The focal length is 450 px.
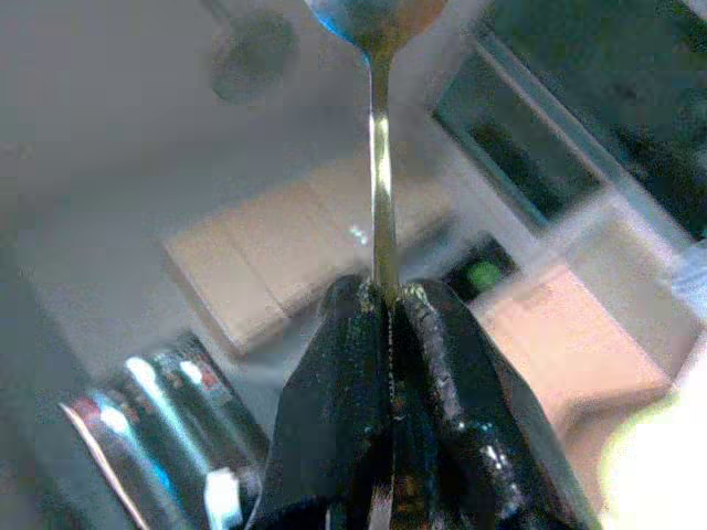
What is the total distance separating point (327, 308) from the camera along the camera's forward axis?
0.275 ft

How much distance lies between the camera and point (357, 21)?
0.119m

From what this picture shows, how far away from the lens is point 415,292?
85 millimetres

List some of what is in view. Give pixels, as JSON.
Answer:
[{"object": "spoon", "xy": [378, 166]}]

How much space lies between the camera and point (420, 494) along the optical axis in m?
0.065

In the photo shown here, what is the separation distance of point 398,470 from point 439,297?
30mm

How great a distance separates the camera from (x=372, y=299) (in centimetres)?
8.2

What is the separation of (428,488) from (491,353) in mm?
21

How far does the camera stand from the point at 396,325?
0.090 m

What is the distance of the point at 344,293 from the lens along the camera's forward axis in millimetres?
86

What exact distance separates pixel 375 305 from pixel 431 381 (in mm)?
19

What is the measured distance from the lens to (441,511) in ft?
0.202

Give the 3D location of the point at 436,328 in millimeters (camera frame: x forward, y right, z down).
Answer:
(72, 13, 11)

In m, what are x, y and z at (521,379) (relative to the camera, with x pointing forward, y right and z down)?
(0.066, 0.025, 0.018)
